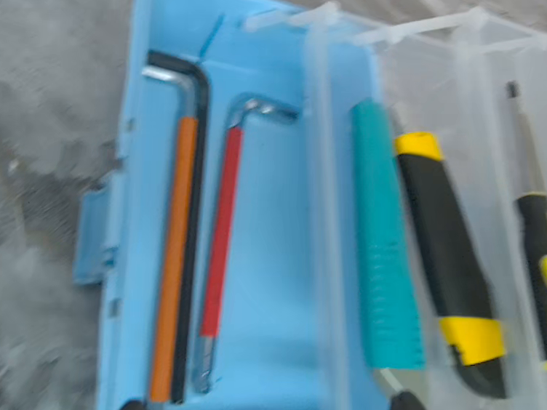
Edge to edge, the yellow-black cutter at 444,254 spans 3.1 centimetres.
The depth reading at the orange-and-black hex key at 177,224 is 29.6 centimetres.
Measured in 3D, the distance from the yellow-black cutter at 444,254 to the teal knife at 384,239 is 3.9 centimetres.
